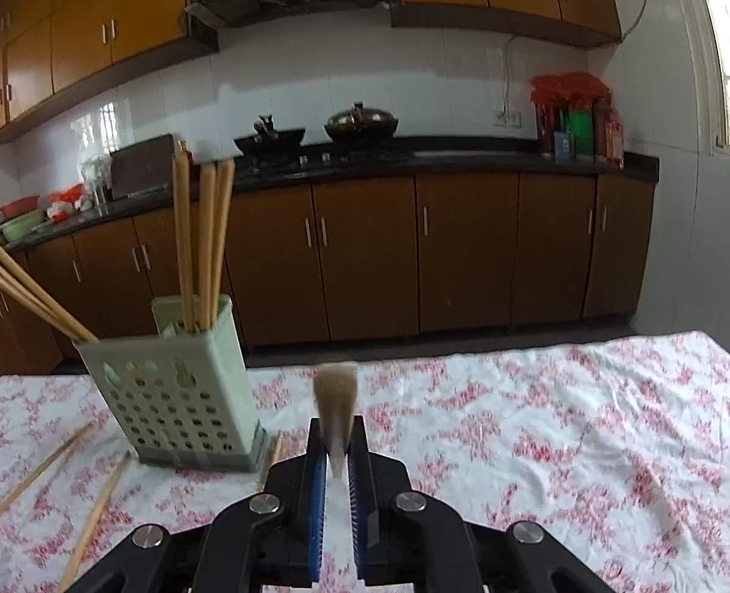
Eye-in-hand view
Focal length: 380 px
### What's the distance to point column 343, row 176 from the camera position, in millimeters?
Looks like 1312 millimeters.

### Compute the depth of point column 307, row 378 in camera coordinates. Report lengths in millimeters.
I'd estimate 408 millimeters.

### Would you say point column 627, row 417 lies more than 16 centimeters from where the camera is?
yes

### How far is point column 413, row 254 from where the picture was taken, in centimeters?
Depth: 143.4 centimeters.

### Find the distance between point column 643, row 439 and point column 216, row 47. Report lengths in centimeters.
Close to 211.6 centimeters.

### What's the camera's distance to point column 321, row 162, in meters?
I'd estimate 1.442 meters.

